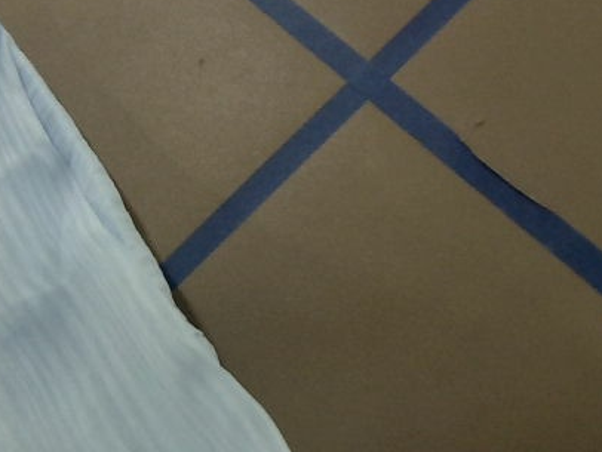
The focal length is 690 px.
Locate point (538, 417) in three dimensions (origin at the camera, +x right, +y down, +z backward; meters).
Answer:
(0.065, 0.053, -0.192)

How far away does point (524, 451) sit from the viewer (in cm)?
19.0

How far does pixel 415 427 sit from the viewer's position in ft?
0.646

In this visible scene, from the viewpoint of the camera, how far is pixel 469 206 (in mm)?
213

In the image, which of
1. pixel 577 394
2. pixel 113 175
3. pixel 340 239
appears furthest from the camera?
pixel 113 175

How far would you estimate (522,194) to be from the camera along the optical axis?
21.1cm

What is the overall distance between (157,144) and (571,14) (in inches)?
5.65

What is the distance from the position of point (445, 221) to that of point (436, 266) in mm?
14

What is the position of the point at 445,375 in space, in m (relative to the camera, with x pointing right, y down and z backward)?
(0.042, 0.043, -0.200)

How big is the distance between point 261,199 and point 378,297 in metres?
0.051

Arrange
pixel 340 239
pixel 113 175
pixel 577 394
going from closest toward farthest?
pixel 577 394 < pixel 340 239 < pixel 113 175

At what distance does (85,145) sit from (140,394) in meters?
0.090

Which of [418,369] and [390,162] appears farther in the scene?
[390,162]

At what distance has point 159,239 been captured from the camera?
9.08 inches

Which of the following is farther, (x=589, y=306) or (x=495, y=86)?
(x=495, y=86)

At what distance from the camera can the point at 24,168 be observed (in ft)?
0.776

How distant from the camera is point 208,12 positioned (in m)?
0.254

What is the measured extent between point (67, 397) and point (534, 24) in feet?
0.634

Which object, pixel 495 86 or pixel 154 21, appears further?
pixel 154 21

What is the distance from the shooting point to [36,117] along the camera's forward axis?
0.241m

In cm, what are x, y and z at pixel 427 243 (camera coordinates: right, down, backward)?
(3.9, 0.5, -21.2)

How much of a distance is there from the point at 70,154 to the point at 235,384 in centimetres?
9.9

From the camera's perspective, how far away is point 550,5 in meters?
0.227
